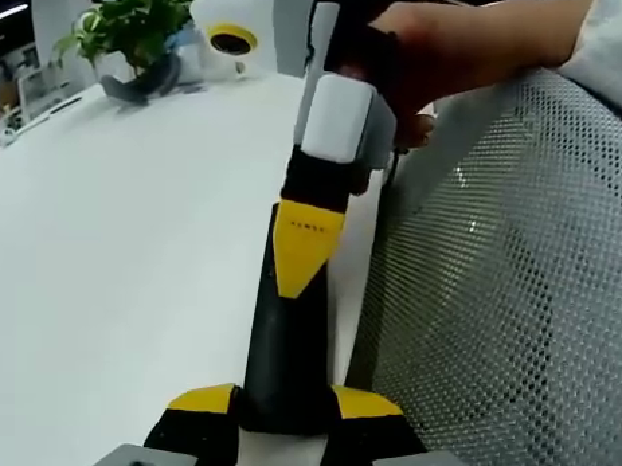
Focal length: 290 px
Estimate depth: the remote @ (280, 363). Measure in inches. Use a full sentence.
The distance between the lens and the remote @ (280, 363) is 4.5 inches.
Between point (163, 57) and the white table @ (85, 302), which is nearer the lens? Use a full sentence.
In the depth comparison of the white table @ (85, 302) and point (163, 57), the closer one is the white table @ (85, 302).
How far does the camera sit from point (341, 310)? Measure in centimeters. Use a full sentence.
Point (341, 310) has a depth from the camera of 15.5 centimeters.
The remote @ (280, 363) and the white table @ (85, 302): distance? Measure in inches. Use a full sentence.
The distance from the remote @ (280, 363) to the white table @ (85, 302) is 5.5 inches.
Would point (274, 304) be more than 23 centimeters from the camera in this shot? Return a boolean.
false
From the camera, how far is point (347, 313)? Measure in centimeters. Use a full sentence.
Relative to the camera, point (347, 313) sits at a depth of 15.3 centimeters.
